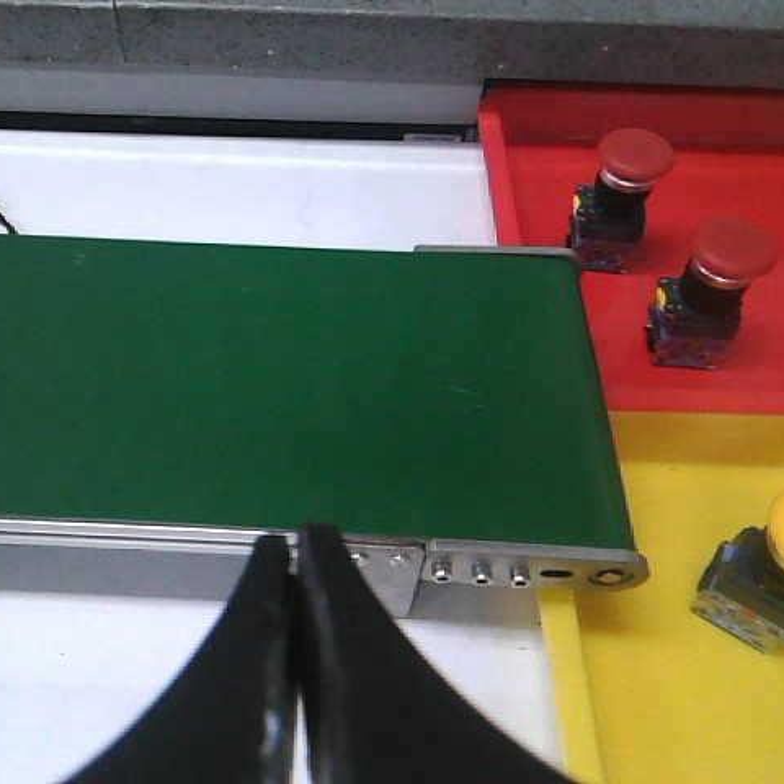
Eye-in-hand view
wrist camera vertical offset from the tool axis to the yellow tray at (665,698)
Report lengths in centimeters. About 16.6 cm down.
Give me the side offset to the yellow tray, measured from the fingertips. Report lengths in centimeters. Around 14.7 cm to the right.
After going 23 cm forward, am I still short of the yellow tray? no
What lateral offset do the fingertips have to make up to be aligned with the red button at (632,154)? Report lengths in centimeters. About 17.0 cm to the right, I think.
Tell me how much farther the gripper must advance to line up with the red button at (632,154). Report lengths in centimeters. About 33.0 cm, forward only.
